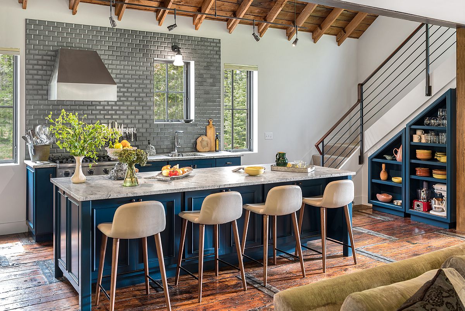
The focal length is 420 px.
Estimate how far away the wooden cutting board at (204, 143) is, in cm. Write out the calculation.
Edges: (203, 135), (203, 152)
Physical span ≈ 27.4 cm
Span in pixels = 152 - 135 = 17 px
Depth = focal length × physical span / span in pixels = 420 × 27.4 / 17 = 676.9 cm
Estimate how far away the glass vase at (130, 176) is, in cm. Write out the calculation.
Edges: (130, 163), (130, 186)
Physical span ≈ 20.3 cm
Span in pixels = 186 - 163 = 23 px
Depth = focal length × physical span / span in pixels = 420 × 20.3 / 23 = 370.7 cm
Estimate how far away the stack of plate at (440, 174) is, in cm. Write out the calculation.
Edges: (432, 174), (446, 174)
Physical span ≈ 20.2 cm
Span in pixels = 446 - 432 = 14 px
Depth = focal length × physical span / span in pixels = 420 × 20.2 / 14 = 606.0 cm
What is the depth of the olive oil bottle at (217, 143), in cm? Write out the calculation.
Edges: (217, 133), (217, 151)
Physical span ≈ 30.7 cm
Span in pixels = 151 - 133 = 18 px
Depth = focal length × physical span / span in pixels = 420 × 30.7 / 18 = 716.3 cm
